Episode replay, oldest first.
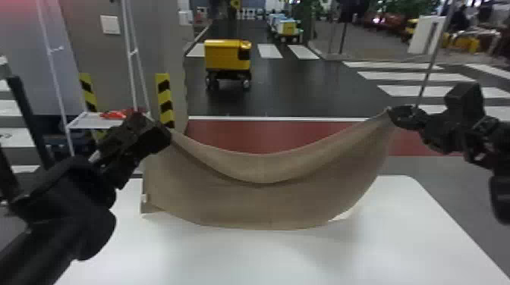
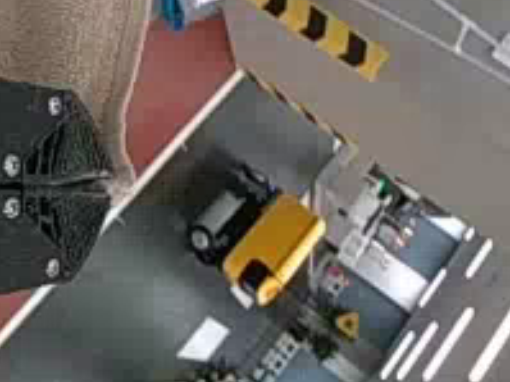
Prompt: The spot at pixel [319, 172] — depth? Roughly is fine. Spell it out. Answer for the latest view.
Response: Six hundred fifty centimetres

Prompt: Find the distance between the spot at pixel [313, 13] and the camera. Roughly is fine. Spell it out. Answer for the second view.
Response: Two hundred eleven centimetres

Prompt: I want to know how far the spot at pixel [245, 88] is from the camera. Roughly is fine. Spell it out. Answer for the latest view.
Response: Three hundred thirty-four centimetres

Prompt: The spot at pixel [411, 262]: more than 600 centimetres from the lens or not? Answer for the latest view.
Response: Yes

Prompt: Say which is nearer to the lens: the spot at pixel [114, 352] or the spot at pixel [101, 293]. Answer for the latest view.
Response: The spot at pixel [101, 293]

